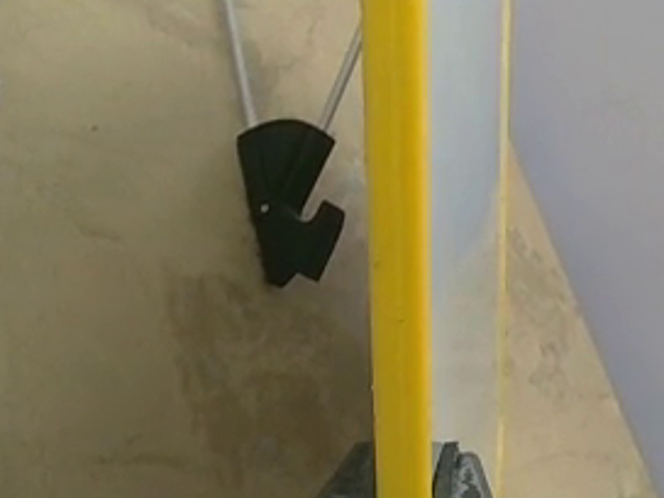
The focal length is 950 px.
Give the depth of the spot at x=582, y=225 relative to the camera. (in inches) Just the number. 27.5
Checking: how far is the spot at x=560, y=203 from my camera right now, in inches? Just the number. 27.9
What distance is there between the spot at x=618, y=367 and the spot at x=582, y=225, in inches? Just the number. 4.3
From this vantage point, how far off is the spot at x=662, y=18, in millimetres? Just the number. 668
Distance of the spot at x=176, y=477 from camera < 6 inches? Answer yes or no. no
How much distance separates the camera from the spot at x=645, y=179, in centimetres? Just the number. 67.4
